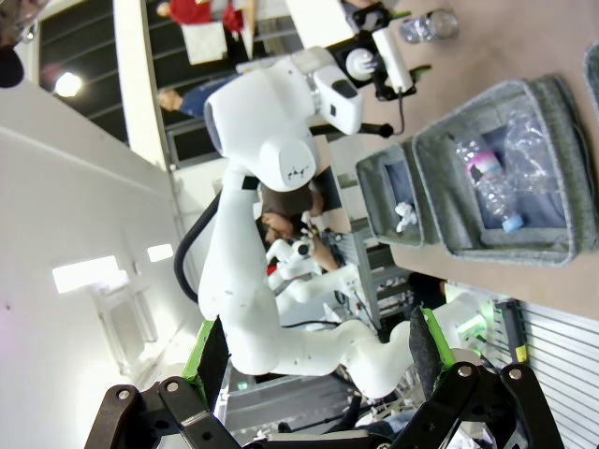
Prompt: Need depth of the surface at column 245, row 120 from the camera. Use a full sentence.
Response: From the viewpoint of this photo, the surface at column 245, row 120 is 39.3 centimetres away.

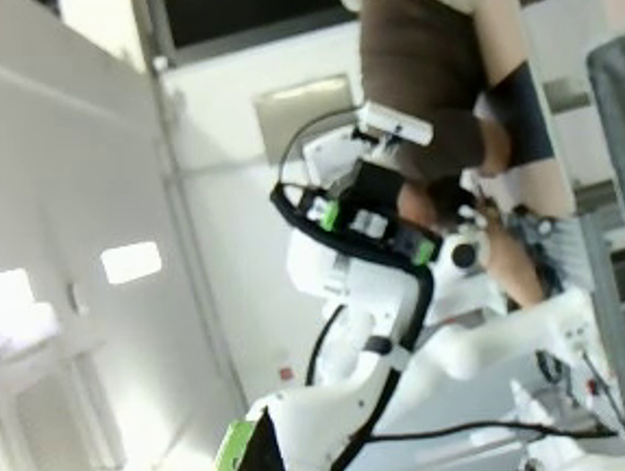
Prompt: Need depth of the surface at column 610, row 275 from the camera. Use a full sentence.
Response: From the viewpoint of this photo, the surface at column 610, row 275 is 184.3 centimetres away.

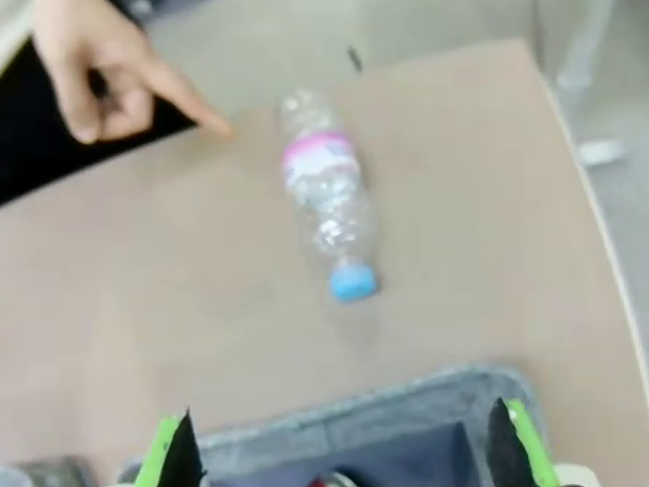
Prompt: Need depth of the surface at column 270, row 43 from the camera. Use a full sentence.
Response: From the viewpoint of this photo, the surface at column 270, row 43 is 164.2 centimetres away.

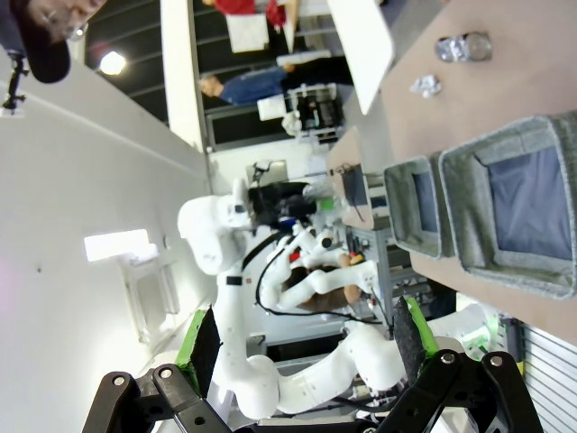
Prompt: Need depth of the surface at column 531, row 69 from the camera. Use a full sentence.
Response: From the viewpoint of this photo, the surface at column 531, row 69 is 33.6 centimetres away.

